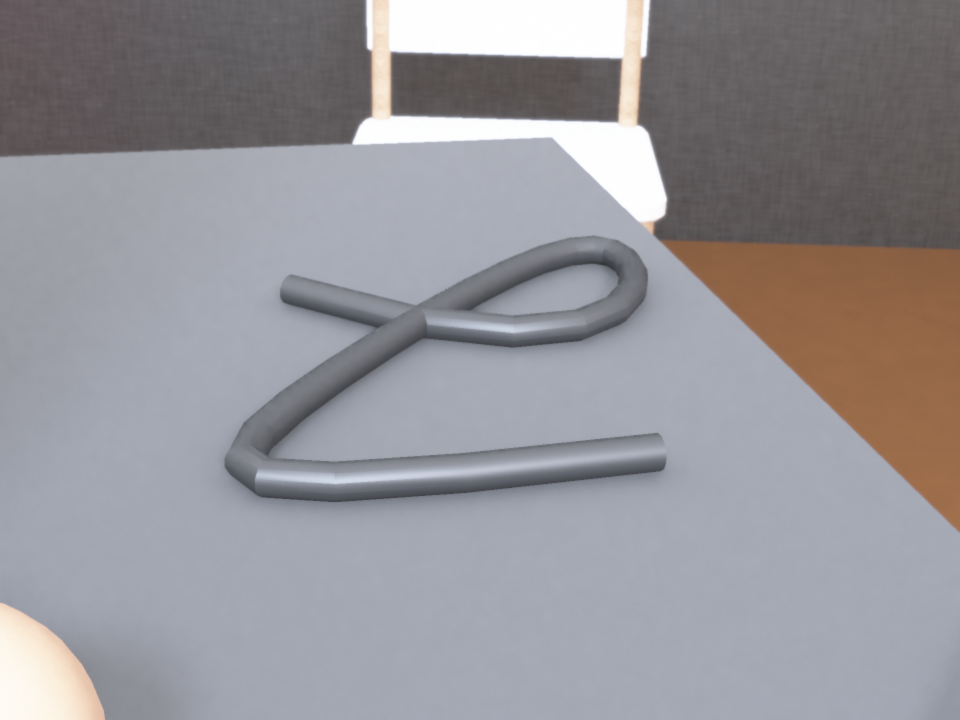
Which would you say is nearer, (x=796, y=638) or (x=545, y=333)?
(x=796, y=638)

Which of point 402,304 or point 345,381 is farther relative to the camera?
point 402,304

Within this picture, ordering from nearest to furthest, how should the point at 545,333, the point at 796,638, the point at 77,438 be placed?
the point at 796,638, the point at 77,438, the point at 545,333

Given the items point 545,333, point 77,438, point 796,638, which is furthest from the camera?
point 545,333

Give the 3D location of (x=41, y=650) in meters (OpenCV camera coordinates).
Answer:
(-0.043, 0.029, 0.146)

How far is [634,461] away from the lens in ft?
0.80

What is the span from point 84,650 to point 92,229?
0.18 m

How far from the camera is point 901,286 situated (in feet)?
9.80

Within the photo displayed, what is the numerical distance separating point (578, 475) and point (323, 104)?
295.8 centimetres

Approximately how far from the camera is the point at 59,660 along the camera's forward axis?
148 mm

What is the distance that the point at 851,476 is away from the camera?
24.9 cm

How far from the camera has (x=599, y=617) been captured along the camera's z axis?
0.683 ft

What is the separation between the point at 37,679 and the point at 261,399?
13.2 cm

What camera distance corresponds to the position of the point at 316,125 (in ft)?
10.32

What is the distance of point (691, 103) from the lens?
3100 mm

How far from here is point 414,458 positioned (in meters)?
0.24

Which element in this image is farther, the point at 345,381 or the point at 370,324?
the point at 370,324

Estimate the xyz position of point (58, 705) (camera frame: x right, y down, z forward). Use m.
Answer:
(-0.041, 0.033, 0.143)

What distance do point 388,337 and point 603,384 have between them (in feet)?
0.14

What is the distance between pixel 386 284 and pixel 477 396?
62 millimetres

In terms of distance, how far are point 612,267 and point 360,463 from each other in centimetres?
11.9

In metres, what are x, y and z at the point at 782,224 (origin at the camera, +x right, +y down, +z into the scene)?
(0.653, -0.292, 3.198)

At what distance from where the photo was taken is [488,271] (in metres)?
0.32
